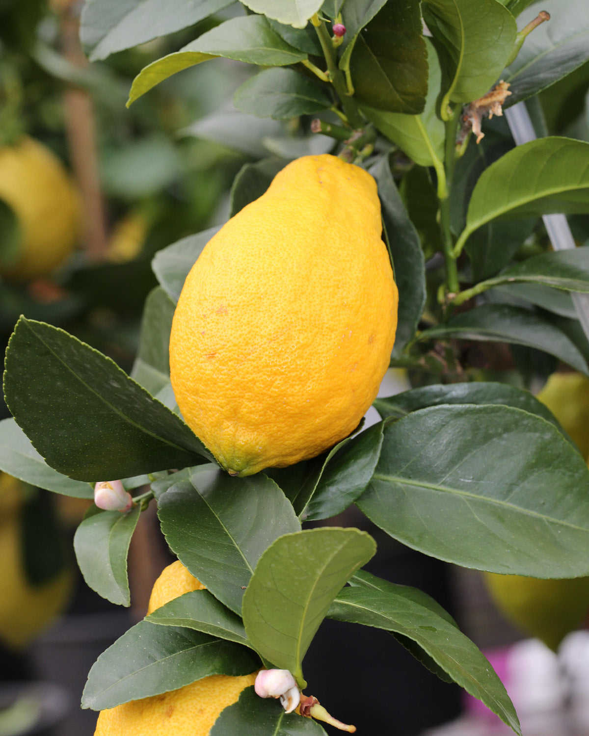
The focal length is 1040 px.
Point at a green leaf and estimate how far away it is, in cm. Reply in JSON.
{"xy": [464, 397], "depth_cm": 37.5}
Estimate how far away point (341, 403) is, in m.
0.328
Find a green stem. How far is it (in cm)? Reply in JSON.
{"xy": [445, 204], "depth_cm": 37.5}
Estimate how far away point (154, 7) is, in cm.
39.4
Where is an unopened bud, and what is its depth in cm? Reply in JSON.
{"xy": [278, 687], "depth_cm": 30.3}
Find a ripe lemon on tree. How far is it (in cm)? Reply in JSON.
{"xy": [287, 320], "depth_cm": 31.6}
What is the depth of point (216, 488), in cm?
34.2
